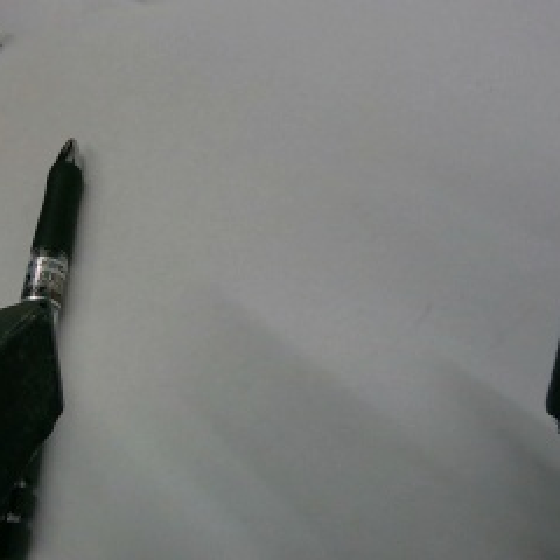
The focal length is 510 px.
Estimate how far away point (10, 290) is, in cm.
16.3
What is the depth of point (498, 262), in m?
0.14
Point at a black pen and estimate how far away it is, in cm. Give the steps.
Position in the image: (52, 246)
Opposite edges: (37, 223), (74, 230)
Size in pixels = √((74 - 37)² + (230 - 223)²) = 38 px
Actual size ≈ 1.1 cm
Distance from the camera = focal length × actual size / size in pixels = 510 × 1.1 / 38 = 14.8 cm
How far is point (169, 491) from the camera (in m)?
0.12
